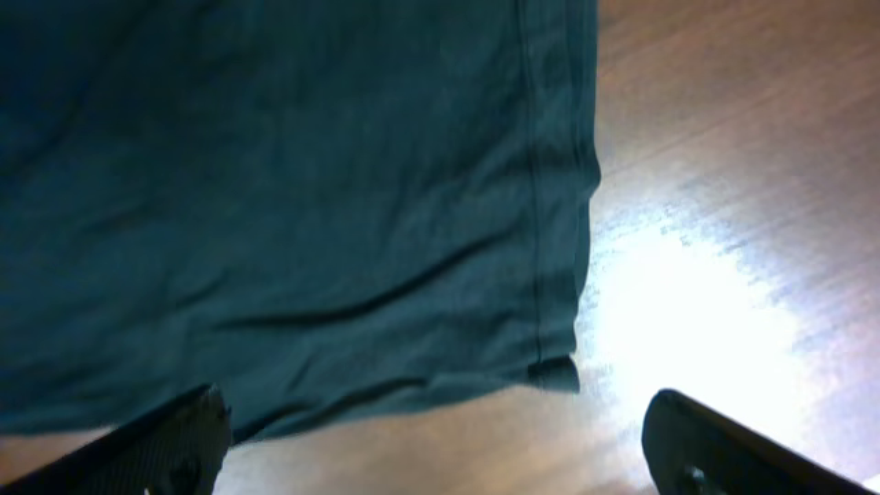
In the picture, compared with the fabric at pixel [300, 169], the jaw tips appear lower.
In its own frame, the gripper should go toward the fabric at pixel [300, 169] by 7.4 cm to the left and 0.9 cm up.
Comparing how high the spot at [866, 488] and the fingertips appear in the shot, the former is lower.
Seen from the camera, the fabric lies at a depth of 24.1 cm.
